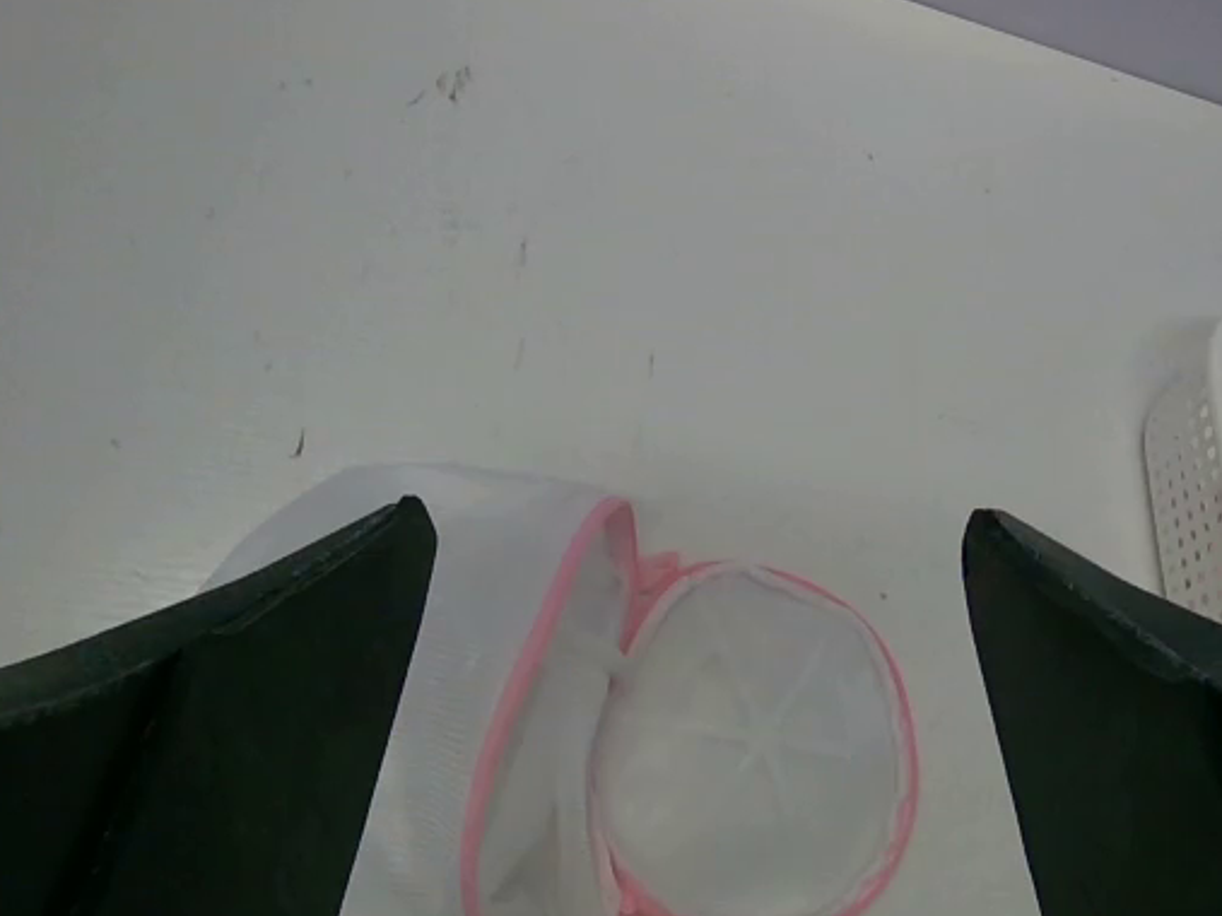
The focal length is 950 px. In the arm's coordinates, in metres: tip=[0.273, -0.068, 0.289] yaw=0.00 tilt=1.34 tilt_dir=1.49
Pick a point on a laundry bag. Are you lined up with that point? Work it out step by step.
Laundry bag: at (642, 746)
Spot straight below the gripper: (531, 690)
Gap right in the picture ≈ 0.064 m
Gap up in the picture ≈ -0.002 m
Picture right, in the arm's axes = (cos(yaw), sin(yaw)) = (cos(0.00), sin(0.00)) = (1.000, 0.000)
Picture up, in the arm's axes = (-sin(yaw), cos(yaw)) = (0.000, 1.000)
Move = gap right × picture right + gap up × picture up = 0.064 × (1.000, 0.000) + (-0.002) × (0.000, 1.000) = (0.064, -0.002) m
Goal = tip + move = (0.273, -0.068) + (0.064, -0.002) = (0.337, -0.070) m
Distance to move = √(0.064² + (-0.002)²) = 0.064 m
Lined up (within 0.02 m)? 0.064 ≥ 0.02, so no
